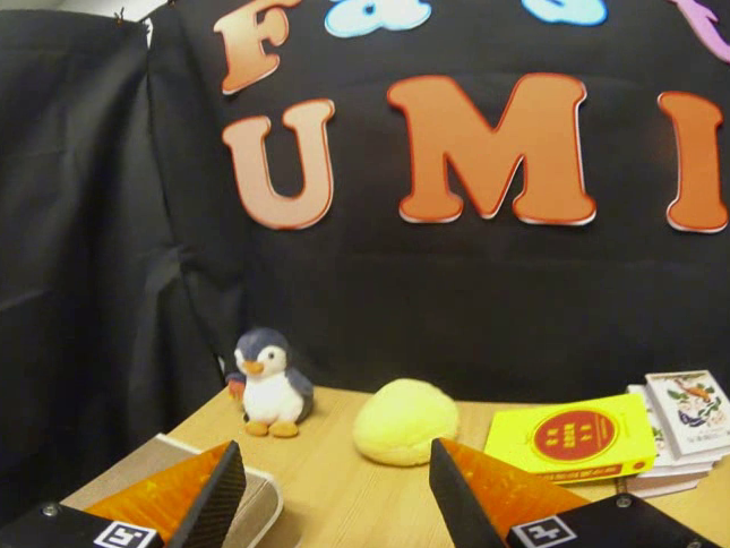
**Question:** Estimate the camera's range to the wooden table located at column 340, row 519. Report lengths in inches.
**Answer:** 16.4 inches

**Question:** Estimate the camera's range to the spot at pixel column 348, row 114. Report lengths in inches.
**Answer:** 28.6 inches

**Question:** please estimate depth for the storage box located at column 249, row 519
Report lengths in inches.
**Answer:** 12.0 inches

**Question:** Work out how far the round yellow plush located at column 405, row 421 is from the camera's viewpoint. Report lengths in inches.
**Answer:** 20.4 inches

